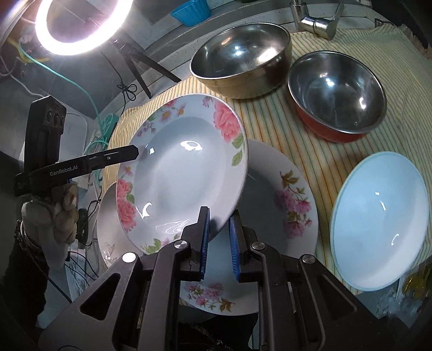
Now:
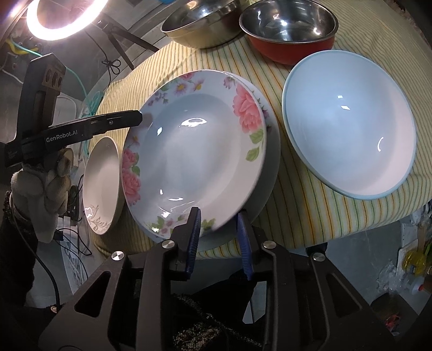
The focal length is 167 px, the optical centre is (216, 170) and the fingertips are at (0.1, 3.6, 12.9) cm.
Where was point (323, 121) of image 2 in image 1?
[355, 208]
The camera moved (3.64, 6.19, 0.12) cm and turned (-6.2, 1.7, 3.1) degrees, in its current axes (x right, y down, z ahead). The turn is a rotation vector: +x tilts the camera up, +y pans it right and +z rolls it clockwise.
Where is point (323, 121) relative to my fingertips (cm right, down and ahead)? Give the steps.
Same point in image 1: (355, 208)
Lens distortion: too large to triangulate
Depth by eye ~ 12.0 cm
Right of the camera ~ 9.4 cm
Down from the camera ~ -4.3 cm
Offset = (right, down, depth) - fingertips = (9.4, -4.3, 12.0) - (0.1, 3.6, 12.9) = (9.3, -7.9, -0.9) cm
Between the fingers? no
